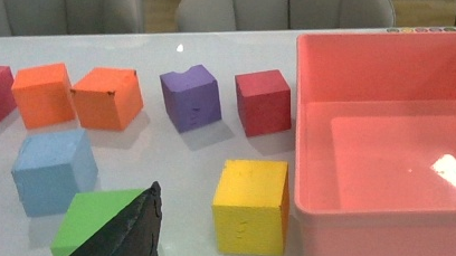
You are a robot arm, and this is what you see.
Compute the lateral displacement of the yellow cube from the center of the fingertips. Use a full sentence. To be in line with the yellow cube, the fingertips should slide 41 mm left.
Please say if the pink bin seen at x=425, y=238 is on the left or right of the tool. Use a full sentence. To grasp the pink bin, the jaws have to slide right.
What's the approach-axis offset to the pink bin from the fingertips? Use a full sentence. Counting only the direction the gripper points, the pink bin is ahead of the jaw tips by 154 mm.
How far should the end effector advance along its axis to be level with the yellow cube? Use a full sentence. Ignoring sideways offset, the yellow cube is ahead of the fingertips along the approach axis by 200 mm.
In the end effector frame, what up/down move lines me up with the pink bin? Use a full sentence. Viewed through the wrist-mounted camera, the pink bin is displaced vertically from the gripper's boresight by 186 mm down.
